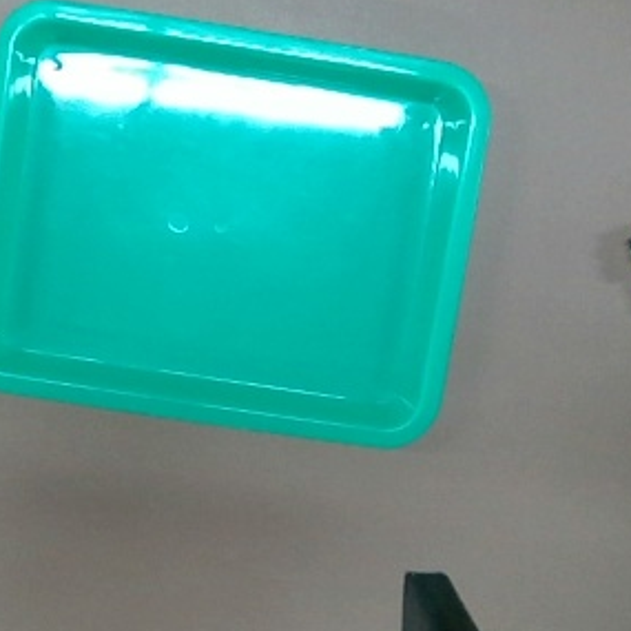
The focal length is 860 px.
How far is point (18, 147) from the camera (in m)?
0.579
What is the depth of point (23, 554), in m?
0.617
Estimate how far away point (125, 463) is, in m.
0.612
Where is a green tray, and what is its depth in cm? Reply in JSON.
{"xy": [226, 213], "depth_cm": 59.6}
